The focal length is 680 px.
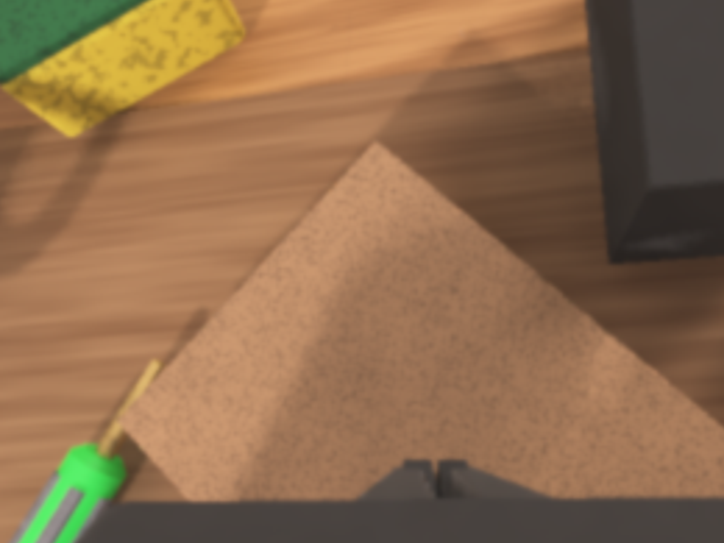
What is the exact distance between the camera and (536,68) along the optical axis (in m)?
0.220

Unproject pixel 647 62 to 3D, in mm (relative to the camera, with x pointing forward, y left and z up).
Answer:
(150, -63, 45)

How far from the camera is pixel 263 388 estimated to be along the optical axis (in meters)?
0.181

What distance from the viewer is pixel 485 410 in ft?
0.547

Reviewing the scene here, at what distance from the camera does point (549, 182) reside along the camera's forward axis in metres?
0.210

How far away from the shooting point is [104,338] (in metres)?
0.228

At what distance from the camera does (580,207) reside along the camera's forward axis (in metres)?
0.205

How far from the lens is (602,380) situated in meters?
0.163

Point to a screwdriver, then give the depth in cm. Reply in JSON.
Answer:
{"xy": [65, 508], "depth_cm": 19.5}

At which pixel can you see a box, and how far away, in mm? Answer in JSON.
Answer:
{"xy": [419, 371], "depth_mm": 173}

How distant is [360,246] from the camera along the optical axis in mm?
186
